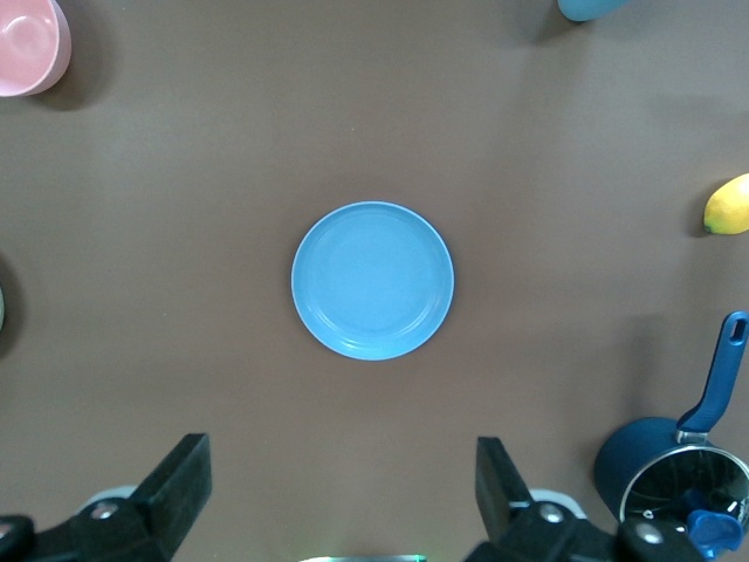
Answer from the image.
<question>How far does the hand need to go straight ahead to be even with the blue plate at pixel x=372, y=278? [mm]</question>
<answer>418 millimeters</answer>
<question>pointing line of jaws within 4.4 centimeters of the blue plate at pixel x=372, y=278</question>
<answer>Yes</answer>
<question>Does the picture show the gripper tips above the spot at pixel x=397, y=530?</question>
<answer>Yes</answer>
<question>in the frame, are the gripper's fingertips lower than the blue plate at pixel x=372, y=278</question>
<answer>Yes</answer>
